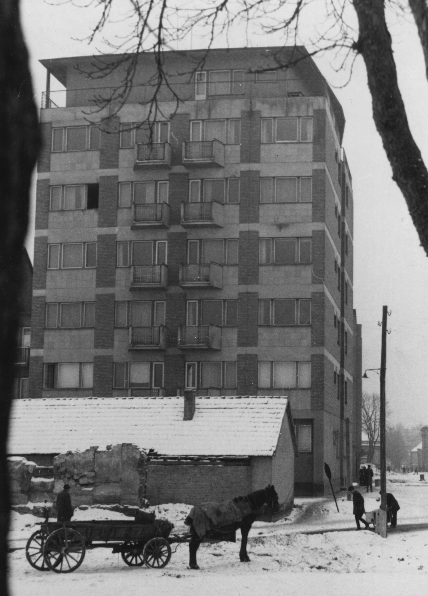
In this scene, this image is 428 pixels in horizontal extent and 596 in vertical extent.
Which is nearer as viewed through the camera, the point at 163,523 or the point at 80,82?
the point at 163,523

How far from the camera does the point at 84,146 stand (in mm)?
49156

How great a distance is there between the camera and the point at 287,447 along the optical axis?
108 ft

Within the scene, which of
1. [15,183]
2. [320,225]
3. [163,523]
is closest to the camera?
[15,183]

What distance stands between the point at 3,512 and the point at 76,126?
1814 inches

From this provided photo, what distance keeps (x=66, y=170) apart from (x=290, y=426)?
23.3 m

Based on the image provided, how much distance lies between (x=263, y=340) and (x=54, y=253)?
13.6 meters

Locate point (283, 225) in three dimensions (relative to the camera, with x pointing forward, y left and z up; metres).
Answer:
(47.00, -3.99, 4.14)

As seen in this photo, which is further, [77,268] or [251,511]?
[77,268]

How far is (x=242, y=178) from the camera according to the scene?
47625 mm

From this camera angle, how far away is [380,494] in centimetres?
3234

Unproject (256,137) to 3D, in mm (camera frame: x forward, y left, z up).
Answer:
(47594, -2459, 9317)

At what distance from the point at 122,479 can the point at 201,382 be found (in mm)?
19129

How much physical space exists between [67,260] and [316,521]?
81.4ft

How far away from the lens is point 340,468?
52.9 meters

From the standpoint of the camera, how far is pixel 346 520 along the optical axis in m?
31.4

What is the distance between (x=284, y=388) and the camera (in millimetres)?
46188

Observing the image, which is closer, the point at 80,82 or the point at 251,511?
the point at 251,511

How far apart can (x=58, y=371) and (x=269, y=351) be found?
41.7ft

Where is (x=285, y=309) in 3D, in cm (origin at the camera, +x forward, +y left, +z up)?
(4678, -409, -64)

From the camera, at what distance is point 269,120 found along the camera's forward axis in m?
47.5

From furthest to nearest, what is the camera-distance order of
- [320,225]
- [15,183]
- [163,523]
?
[320,225]
[163,523]
[15,183]

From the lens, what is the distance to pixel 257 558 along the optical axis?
18.6 metres
